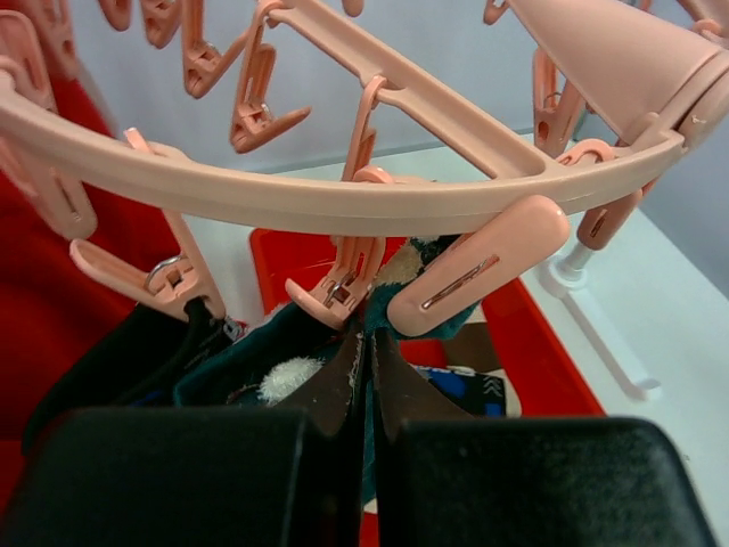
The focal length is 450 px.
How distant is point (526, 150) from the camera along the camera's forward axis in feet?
0.39

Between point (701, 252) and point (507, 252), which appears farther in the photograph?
point (701, 252)

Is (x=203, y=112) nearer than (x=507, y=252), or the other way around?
(x=507, y=252)

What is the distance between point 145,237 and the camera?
15.13 inches

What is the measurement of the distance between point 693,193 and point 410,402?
841 mm

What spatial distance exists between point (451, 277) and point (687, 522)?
0.10m

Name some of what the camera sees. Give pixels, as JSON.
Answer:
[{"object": "hanger", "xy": [342, 205]}]

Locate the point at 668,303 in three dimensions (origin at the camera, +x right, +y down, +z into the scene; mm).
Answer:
(423, 41, 629)

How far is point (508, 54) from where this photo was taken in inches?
28.50

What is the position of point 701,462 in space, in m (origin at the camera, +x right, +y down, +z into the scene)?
(0.369, 0.209, 0.494)

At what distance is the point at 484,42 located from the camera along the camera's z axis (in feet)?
2.27

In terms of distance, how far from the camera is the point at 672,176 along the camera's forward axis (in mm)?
750

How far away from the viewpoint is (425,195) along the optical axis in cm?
10.6

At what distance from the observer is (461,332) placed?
0.55m

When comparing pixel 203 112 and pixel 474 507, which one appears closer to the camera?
pixel 474 507

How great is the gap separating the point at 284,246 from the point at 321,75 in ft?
0.88

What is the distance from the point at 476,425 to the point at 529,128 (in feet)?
3.08

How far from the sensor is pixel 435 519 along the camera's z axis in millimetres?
30
